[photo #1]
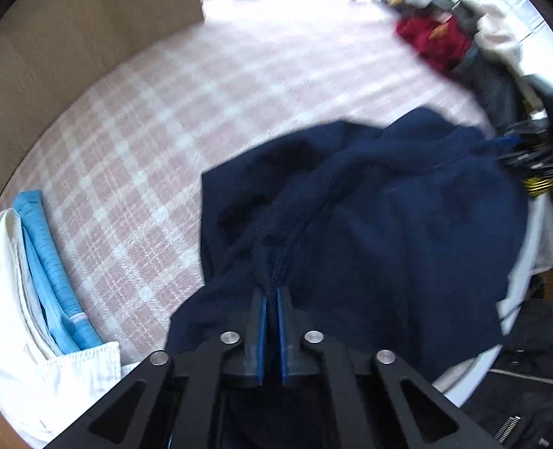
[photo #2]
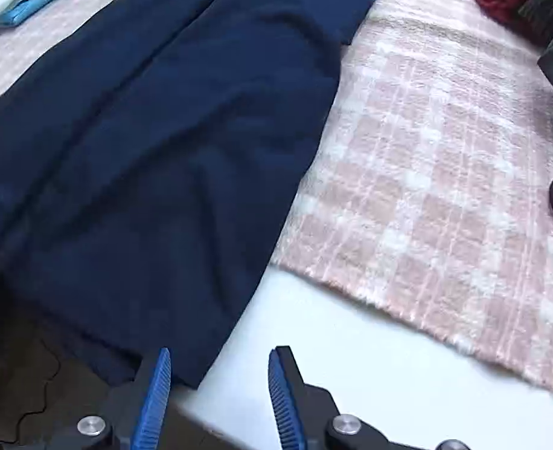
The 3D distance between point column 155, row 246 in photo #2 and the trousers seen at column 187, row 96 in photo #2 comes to 90 mm.
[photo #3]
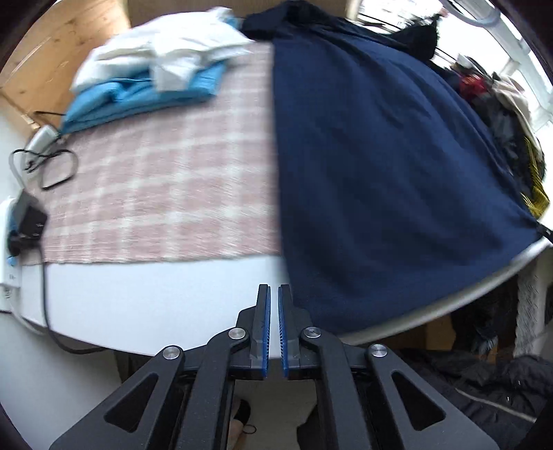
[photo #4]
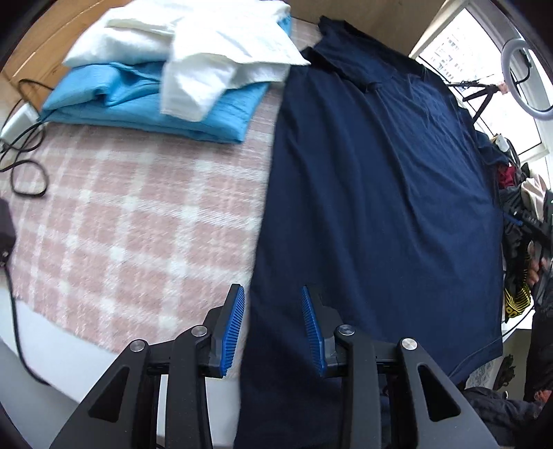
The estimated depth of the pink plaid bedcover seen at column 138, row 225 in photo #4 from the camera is 139 mm.
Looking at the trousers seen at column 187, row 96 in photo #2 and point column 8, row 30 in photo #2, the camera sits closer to the trousers seen at column 187, row 96 in photo #2.
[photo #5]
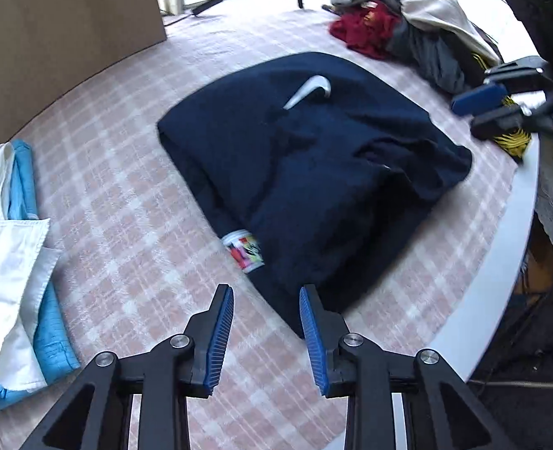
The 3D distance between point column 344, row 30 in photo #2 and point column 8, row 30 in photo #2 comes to 432 mm.
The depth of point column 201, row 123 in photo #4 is 149 mm.
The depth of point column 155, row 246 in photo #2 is 160 mm.
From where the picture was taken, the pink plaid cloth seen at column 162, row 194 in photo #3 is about 200 mm away.
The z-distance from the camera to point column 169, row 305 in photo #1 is 156 mm.
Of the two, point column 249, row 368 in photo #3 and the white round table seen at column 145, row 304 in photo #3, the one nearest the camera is point column 249, row 368 in photo #3.
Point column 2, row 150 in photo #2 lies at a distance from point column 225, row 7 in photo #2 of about 187 mm.
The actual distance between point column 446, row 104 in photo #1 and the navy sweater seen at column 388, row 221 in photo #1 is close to 233 mm.
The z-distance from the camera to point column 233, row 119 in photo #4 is 157 mm.
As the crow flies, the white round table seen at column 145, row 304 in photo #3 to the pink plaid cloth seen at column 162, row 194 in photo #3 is 114 mm.
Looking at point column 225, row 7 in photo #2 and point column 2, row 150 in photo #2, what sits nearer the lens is point column 2, row 150 in photo #2.
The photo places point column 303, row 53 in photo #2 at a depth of 214 mm.
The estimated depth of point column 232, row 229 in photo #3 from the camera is 187 mm.
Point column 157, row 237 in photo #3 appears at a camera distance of 187 mm.
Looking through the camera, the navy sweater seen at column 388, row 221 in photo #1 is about 145 mm away.
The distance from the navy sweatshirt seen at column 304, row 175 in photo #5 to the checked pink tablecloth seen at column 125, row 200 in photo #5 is 175 mm.
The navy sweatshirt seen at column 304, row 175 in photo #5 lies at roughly 210 mm from the camera.
